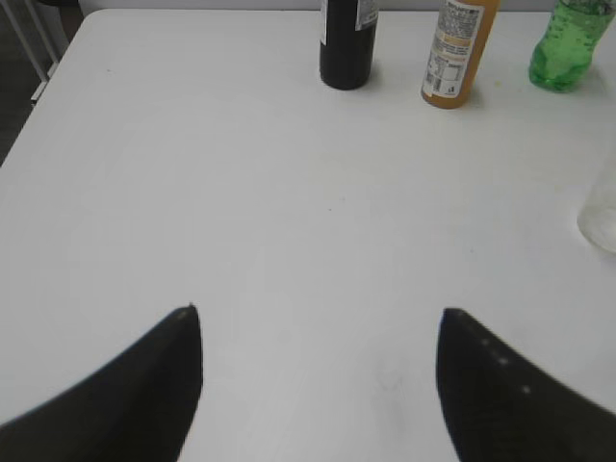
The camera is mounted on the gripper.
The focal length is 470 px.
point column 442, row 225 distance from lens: 42.6 cm
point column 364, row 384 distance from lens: 33.4 cm
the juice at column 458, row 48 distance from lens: 47.3 cm
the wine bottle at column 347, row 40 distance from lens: 50.5 cm
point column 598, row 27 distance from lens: 48.3 cm
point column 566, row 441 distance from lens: 6.6 cm
